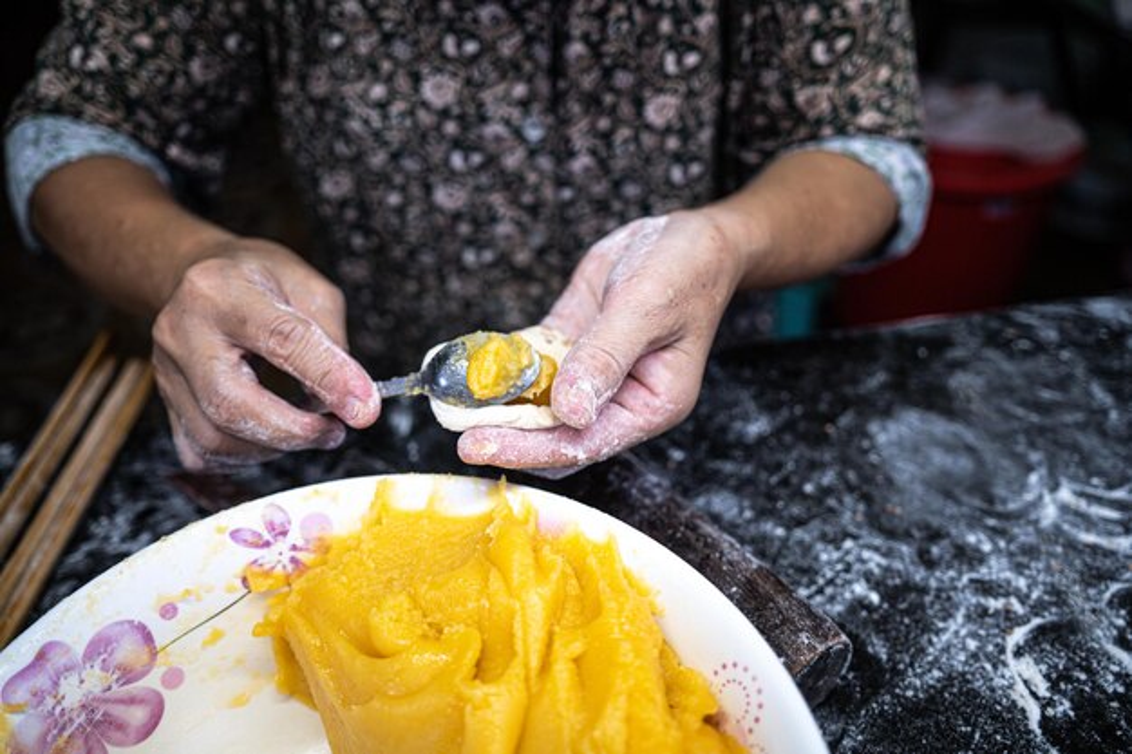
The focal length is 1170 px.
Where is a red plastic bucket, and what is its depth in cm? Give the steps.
Location: (961, 239)
Endpoints: (845, 324), (1082, 152)
Size in the image = sqrt((1082 - 845)**2 + (324 - 152)**2) = 293 px
Actual size ~ 29.0 cm
Depth = focal length * actual size / size in the image = 1170 * 29.0 / 293 = 115.8 cm
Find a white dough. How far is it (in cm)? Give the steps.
Location: (505, 411)
Endpoints: (449, 429), (570, 344)
Size in the image = sqrt((570 - 449)**2 + (429 - 344)**2) = 148 px
Actual size ~ 6.6 cm
Depth = focal length * actual size / size in the image = 1170 * 6.6 / 148 = 52.2 cm
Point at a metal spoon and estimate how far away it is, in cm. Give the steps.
Location: (454, 377)
Endpoints: (375, 382), (537, 371)
Size in the image = sqrt((537 - 375)**2 + (382 - 371)**2) = 162 px
Actual size ~ 7.3 cm
Depth = focal length * actual size / size in the image = 1170 * 7.3 / 162 = 52.7 cm
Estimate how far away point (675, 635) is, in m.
0.462
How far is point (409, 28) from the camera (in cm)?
67.3
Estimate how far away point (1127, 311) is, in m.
0.767
